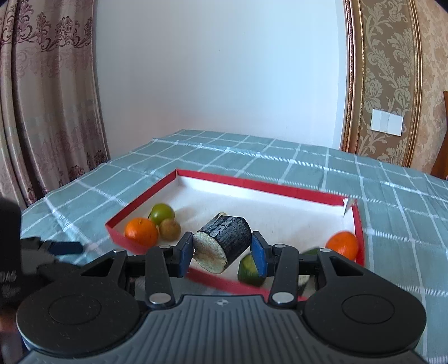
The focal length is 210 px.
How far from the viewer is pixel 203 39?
749 mm

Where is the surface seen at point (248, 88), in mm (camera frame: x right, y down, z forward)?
(111, -419, 818)

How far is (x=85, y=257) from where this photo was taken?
241 mm

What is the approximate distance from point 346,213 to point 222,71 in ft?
2.519

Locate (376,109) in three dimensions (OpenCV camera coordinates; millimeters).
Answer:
(632, -317, 644)

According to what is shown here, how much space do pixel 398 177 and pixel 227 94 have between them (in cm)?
72.9

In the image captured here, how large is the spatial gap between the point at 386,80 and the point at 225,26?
2.343 ft

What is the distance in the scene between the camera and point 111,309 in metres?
0.047

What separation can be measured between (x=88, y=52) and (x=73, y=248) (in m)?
1.130

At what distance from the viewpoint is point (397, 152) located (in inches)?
27.22

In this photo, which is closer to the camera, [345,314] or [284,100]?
[345,314]

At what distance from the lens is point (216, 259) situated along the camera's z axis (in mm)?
123

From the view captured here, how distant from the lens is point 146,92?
912mm

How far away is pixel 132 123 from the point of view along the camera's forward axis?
1002mm

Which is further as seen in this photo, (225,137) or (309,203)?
(225,137)

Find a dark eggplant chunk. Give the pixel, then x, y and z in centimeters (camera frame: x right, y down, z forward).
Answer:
[224,241], at (0.1, 3.2, 12.1)

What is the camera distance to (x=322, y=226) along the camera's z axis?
11.21 inches

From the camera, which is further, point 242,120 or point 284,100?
point 242,120
